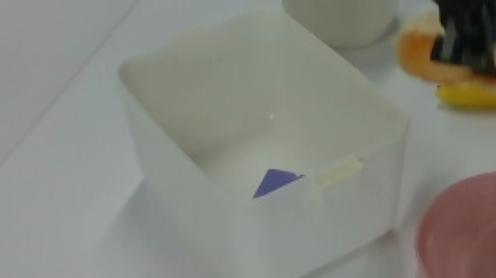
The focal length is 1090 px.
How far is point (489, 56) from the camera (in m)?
0.93
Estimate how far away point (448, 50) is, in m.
0.88
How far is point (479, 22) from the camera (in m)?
0.89
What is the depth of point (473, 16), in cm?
88.1
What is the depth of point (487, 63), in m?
0.94
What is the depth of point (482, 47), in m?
0.92
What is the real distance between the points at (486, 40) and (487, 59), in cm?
3.0
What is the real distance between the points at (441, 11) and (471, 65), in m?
0.06
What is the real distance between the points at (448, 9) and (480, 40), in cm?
6.3
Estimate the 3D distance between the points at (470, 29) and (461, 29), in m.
0.01
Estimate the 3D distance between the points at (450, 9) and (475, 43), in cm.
6.9
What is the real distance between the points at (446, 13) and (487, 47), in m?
0.08
